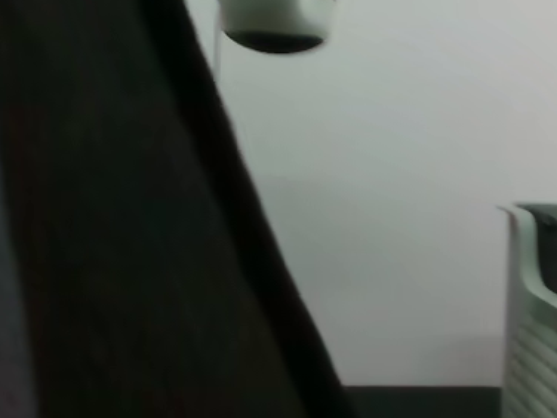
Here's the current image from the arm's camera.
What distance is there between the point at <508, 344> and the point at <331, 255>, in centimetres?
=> About 29.8 centimetres apart.
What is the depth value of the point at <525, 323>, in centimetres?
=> I'd estimate 49.1 centimetres.
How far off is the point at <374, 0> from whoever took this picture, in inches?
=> Roughly 30.9 inches from the viewpoint.
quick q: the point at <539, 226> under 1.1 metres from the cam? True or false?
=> true
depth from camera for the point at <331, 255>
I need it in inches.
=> The point at <331, 255> sits about 31.5 inches away.
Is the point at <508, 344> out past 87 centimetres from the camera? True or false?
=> false
